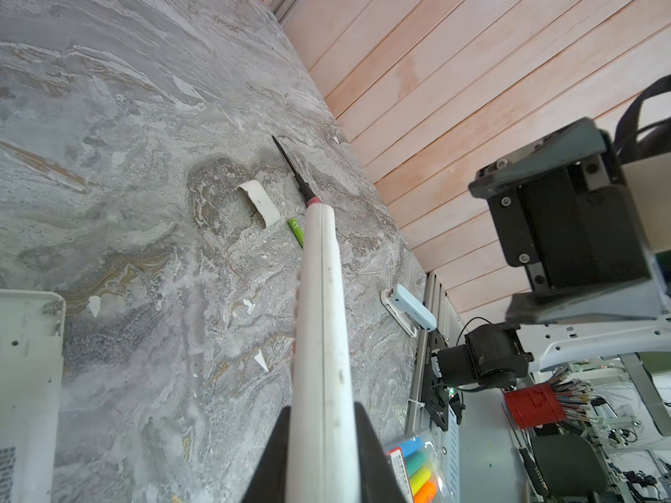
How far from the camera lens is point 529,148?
0.631 feet

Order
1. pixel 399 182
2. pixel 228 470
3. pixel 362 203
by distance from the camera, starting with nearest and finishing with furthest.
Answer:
pixel 228 470 → pixel 362 203 → pixel 399 182

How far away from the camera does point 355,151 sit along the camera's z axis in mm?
757

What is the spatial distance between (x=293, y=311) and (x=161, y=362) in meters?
0.14

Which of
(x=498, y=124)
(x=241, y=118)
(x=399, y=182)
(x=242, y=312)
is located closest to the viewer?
(x=242, y=312)

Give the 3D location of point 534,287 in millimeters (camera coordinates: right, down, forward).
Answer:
(138, 24, 204)

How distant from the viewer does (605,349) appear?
41.9 cm

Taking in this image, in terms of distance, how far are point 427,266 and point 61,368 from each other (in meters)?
0.78

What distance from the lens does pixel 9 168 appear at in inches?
6.46

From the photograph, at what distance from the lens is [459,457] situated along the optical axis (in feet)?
1.55

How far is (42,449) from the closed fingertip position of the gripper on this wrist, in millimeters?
138

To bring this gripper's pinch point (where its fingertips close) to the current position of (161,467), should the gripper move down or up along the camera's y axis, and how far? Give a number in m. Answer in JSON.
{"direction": "down", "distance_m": 0.071}

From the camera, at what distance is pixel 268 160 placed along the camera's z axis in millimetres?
388

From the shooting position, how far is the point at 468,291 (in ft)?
2.63

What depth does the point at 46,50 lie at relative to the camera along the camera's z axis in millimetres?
211

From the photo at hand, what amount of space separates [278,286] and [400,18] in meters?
0.63

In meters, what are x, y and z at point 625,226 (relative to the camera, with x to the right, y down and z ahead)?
(0.161, -0.013, 0.167)

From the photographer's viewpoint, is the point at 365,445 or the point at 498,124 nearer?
the point at 365,445

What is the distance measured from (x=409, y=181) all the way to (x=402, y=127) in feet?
0.41

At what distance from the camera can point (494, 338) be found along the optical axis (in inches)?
18.28

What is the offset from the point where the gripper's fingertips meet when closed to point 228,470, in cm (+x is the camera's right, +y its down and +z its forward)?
(-7.0, 9.2, 10.0)

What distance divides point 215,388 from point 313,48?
0.75 metres

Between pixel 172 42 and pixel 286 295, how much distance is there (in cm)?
31.3

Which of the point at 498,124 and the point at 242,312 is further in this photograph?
the point at 498,124

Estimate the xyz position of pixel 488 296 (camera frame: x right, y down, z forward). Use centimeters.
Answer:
(41.3, 11.7, 78.9)

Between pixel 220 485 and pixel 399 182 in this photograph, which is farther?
pixel 399 182

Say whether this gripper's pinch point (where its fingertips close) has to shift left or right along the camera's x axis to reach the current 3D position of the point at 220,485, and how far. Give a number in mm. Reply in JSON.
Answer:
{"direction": "left", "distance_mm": 73}
